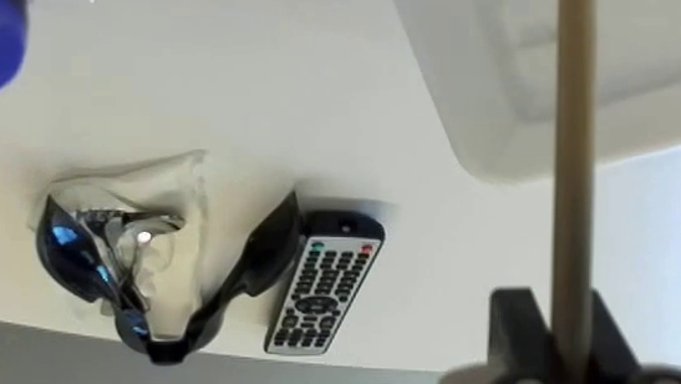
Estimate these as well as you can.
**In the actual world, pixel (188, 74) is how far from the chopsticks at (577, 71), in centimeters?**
32.1 centimeters

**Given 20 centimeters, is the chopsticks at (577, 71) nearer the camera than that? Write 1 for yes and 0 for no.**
1

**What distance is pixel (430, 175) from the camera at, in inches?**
21.2 inches

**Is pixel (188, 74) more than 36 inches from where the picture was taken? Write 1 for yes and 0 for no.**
0

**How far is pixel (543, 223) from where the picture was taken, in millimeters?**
601 millimeters

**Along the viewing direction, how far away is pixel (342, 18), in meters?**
0.416 meters

